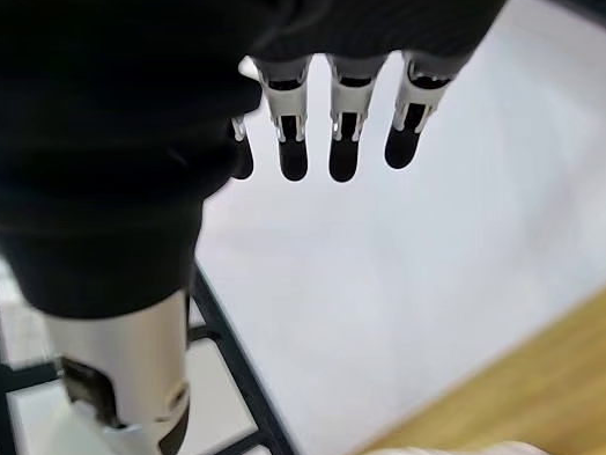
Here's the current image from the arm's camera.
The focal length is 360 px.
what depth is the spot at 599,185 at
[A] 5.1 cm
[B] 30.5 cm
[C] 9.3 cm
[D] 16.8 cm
B

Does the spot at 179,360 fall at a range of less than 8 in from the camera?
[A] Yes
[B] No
A

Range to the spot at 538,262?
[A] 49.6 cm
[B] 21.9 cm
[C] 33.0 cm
C

